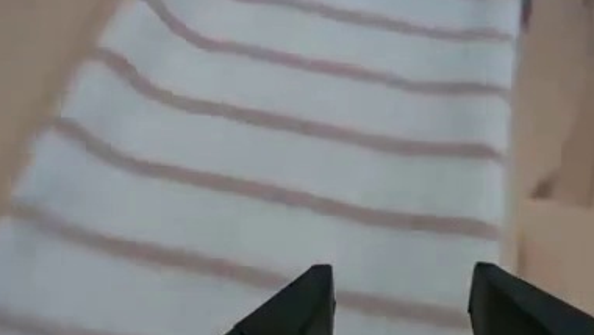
the surface at x=133, y=240 vs the surface at x=590, y=99, which is further away
The surface at x=590, y=99.

the surface at x=490, y=323 vs the surface at x=193, y=97, which is further away
The surface at x=193, y=97.

the surface at x=561, y=104 vs the surface at x=554, y=229, which is further away
The surface at x=561, y=104.

What depth would a depth sensor at the camera report for the surface at x=343, y=168, in cm?
About 20.4 centimetres.

Not the pixel distance, the real one: how far is the surface at x=343, y=168 from the surface at x=133, y=240, in cm?
About 8.4 centimetres.

